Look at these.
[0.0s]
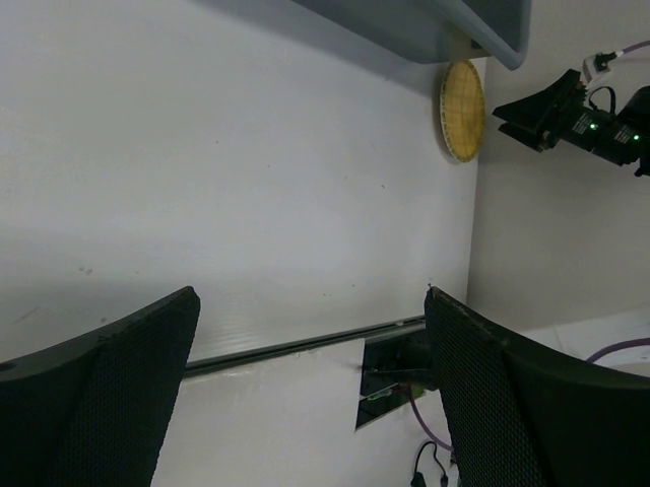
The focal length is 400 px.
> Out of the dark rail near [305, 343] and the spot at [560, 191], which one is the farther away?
The spot at [560, 191].
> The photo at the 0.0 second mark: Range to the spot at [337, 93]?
18.2 inches.
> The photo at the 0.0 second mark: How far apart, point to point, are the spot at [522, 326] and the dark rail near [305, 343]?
20.2 inches.
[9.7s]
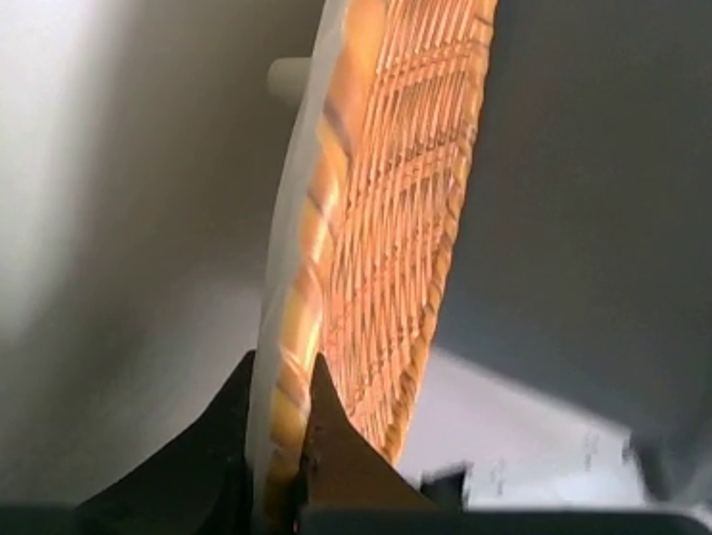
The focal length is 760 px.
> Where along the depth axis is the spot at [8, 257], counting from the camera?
3.3 inches.
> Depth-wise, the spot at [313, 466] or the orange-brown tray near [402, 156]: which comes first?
The spot at [313, 466].
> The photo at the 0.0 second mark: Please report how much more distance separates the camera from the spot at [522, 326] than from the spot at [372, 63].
10.3 inches.
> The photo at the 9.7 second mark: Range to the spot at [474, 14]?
8.4 inches.
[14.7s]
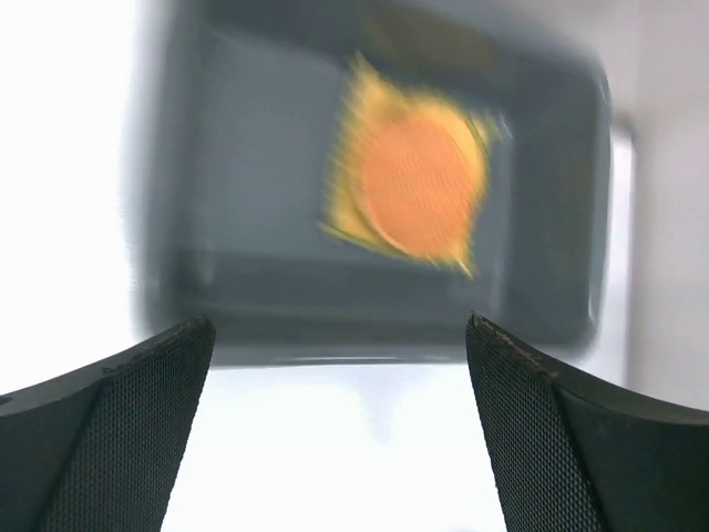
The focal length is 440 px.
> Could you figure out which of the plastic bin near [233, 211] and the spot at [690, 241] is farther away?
The spot at [690, 241].
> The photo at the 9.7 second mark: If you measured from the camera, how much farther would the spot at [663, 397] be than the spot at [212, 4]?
5.6 inches.
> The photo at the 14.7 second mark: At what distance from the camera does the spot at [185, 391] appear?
4.9 inches.
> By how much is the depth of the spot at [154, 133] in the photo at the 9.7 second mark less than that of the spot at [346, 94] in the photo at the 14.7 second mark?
17.3 inches.
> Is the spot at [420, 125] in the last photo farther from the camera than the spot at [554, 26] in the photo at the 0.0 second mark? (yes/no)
No.
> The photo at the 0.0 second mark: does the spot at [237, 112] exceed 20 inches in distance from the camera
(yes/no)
No.
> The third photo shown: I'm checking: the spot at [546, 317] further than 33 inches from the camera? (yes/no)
No.
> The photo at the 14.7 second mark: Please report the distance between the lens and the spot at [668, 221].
29.6 inches.
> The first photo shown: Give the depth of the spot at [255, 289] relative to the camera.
15.6 inches.
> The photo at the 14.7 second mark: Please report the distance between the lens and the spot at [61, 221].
16.8 inches.
